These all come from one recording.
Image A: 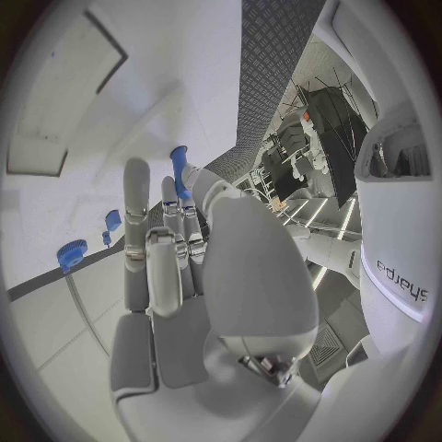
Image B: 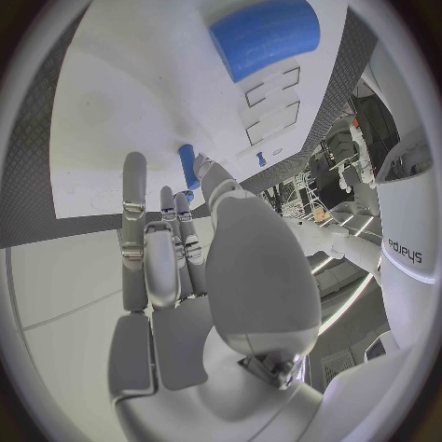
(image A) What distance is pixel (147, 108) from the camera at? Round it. roughly 6 cm
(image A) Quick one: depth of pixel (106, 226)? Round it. roughly 15 cm
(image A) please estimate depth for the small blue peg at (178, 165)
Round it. roughly 12 cm
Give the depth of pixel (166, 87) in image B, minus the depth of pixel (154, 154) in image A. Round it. -4 cm
